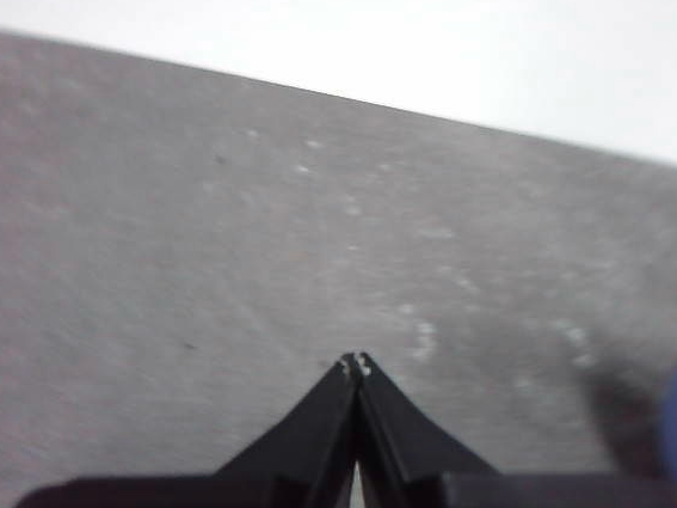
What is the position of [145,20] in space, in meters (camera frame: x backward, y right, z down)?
(-0.709, -0.247, -0.298)

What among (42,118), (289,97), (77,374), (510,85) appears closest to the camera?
(77,374)

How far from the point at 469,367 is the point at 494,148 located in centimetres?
48.3

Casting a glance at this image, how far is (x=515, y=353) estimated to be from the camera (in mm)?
361

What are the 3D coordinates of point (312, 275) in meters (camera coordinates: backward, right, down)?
(-0.381, -0.018, 0.015)

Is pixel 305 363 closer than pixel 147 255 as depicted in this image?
Yes

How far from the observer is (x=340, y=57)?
0.762 m

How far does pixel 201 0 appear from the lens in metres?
0.704

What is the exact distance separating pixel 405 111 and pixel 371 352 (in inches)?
21.63

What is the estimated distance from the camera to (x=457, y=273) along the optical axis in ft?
1.425

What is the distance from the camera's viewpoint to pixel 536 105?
83.5 cm

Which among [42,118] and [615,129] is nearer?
[42,118]

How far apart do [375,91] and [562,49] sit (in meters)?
0.281

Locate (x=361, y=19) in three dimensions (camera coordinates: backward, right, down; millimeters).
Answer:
(-738, 31, -316)

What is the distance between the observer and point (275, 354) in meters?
0.307

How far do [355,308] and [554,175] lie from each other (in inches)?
18.51

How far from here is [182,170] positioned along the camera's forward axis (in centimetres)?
47.1

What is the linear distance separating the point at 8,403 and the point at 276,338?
0.436ft

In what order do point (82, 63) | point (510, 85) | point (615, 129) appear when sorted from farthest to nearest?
1. point (615, 129)
2. point (510, 85)
3. point (82, 63)

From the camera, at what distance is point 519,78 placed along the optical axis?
2.648ft

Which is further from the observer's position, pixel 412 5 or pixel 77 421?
pixel 412 5

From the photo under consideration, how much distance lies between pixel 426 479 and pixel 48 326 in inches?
10.88

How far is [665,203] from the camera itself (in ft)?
2.376
